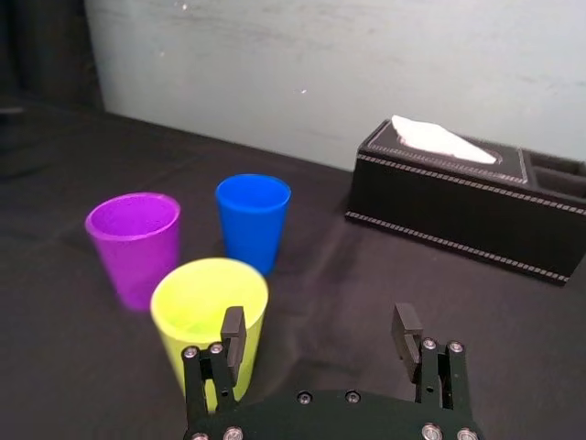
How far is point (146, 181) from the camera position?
1.588 ft

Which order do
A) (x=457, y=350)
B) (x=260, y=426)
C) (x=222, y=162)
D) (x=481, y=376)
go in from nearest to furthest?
1. (x=260, y=426)
2. (x=457, y=350)
3. (x=481, y=376)
4. (x=222, y=162)

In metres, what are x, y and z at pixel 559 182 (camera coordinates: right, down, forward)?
(0.274, -0.045, 0.372)

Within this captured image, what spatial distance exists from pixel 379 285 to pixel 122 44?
3.212 feet

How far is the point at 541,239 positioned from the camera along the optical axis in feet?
1.153

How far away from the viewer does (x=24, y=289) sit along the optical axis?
30.4 cm

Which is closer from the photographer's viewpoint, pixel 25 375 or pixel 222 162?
pixel 25 375

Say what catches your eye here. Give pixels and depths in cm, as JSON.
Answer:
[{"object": "black tissue box", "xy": [458, 206], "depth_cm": 37.0}, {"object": "purple cup", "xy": [134, 240], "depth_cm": 24.1}, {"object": "yellow-green cup", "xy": [203, 297], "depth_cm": 23.4}]

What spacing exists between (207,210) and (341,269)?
0.179m

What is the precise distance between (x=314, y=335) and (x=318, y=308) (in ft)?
0.098

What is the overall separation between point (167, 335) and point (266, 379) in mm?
101

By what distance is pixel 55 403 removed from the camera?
0.225m

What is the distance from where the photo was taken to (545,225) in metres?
0.343

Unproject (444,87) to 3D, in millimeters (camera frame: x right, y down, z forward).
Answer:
(282, -263, 682)

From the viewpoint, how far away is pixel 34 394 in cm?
22.9

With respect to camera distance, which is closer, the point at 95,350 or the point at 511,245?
the point at 95,350

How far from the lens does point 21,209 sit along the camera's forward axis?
0.402 m

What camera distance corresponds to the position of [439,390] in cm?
14.0
